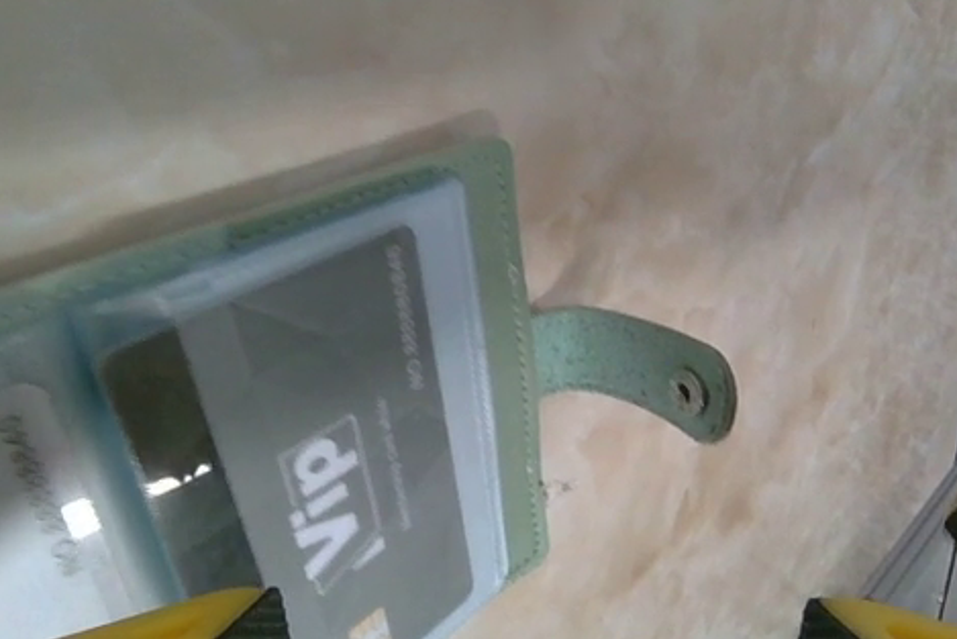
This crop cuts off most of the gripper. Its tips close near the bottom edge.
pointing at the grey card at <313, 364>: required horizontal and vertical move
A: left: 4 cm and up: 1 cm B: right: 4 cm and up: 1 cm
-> A
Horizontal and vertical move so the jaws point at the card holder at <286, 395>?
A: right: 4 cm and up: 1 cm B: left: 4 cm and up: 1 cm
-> B
